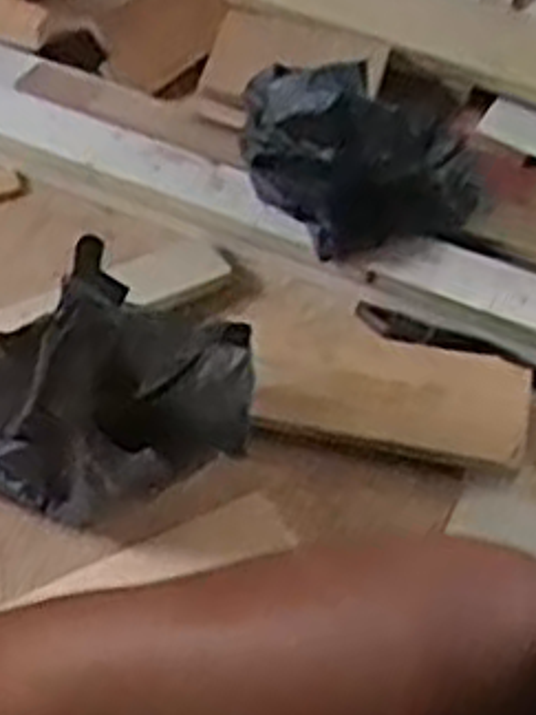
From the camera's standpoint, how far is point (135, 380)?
779mm

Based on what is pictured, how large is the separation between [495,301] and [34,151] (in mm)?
382

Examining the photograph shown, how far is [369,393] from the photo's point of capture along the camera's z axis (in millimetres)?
977

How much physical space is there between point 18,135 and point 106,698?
2.682 ft

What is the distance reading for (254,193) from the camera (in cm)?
104.7

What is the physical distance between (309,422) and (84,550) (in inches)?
8.05

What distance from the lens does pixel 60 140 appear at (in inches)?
42.50

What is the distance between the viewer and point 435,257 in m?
1.051

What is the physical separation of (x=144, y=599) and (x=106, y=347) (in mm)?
419

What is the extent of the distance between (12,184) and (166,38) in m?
0.189

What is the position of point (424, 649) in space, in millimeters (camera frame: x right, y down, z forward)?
(45, 84, 382)

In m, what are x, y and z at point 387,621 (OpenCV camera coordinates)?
(0.034, 0.074, 0.375)

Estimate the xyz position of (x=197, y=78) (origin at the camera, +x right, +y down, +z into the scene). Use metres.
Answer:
(-0.064, -0.247, 1.224)

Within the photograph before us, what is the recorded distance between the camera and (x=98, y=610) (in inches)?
13.03

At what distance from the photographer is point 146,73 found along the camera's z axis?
3.855 ft

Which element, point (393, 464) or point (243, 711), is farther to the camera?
point (393, 464)

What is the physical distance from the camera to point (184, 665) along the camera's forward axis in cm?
33.4

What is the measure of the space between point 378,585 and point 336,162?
2.221ft

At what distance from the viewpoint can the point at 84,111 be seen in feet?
3.625

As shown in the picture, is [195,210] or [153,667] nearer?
[153,667]

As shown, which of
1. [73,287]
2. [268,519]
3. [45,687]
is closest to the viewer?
[45,687]

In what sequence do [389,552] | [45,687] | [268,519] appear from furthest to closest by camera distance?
[268,519]
[389,552]
[45,687]

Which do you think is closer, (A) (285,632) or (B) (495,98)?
(A) (285,632)
